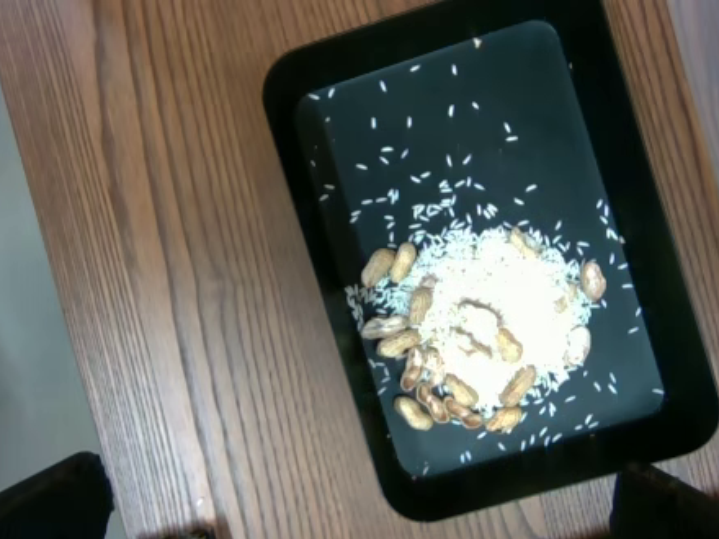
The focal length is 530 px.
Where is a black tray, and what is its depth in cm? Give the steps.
Pixel: (541, 75)
Edges: (324, 299), (658, 199)
Size in the image = sqrt((658 - 324)^2 + (299 - 199)^2) = 349 px
Physical size ≈ 19.4 cm
Distance = focal length * physical size / size in the image = 530 * 19.4 / 349 = 29.5 cm
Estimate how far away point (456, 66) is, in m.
0.320
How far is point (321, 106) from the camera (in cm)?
32.6
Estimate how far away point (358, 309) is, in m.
0.326
